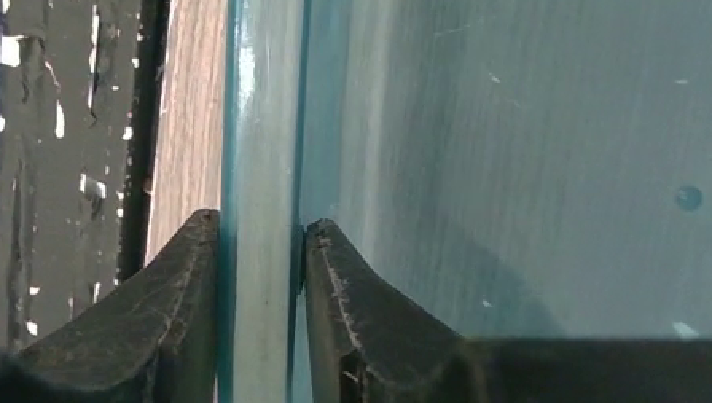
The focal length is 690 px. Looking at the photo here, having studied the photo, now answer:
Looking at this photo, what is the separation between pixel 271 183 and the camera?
13.2cm

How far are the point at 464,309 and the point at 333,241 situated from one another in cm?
13.3

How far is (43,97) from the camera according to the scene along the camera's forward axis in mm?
255

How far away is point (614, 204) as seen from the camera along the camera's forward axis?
0.771ft

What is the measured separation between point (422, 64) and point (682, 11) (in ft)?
0.262

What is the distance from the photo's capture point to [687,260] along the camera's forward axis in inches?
9.29

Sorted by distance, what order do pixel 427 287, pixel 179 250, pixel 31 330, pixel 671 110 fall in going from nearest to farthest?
pixel 179 250, pixel 671 110, pixel 427 287, pixel 31 330

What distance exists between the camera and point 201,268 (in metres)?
0.111

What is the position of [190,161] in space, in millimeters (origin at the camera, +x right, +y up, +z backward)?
(-62, 15, -253)

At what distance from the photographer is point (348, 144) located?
0.798 feet

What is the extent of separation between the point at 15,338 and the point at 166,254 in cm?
20.4

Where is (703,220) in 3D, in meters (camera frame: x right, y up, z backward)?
(0.109, -0.005, -0.232)

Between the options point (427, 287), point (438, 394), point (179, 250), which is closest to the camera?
point (438, 394)

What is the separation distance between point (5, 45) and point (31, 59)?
0.012 metres

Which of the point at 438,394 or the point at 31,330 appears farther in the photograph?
the point at 31,330

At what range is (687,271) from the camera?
0.237m

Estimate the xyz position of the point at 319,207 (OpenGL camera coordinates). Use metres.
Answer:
(-0.014, -0.002, -0.250)

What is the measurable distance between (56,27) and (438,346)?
0.729 ft

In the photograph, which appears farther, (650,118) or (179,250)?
(650,118)

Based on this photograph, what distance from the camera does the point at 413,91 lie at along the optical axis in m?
0.236

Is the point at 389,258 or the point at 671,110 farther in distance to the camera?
the point at 389,258

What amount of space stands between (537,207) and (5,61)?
206 mm

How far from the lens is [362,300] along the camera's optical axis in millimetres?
98
